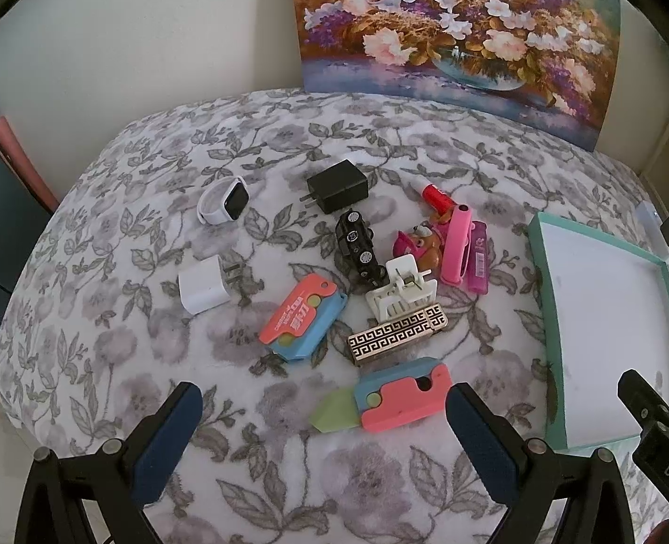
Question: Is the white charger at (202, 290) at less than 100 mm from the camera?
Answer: nope

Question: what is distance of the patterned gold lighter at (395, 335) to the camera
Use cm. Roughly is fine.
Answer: 21 cm

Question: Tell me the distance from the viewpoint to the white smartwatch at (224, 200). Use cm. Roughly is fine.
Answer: 28 cm

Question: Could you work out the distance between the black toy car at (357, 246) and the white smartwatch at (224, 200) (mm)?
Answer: 148 mm

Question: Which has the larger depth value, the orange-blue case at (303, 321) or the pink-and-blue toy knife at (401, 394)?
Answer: the orange-blue case

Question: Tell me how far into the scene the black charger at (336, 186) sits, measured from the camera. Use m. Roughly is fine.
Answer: 0.28 m

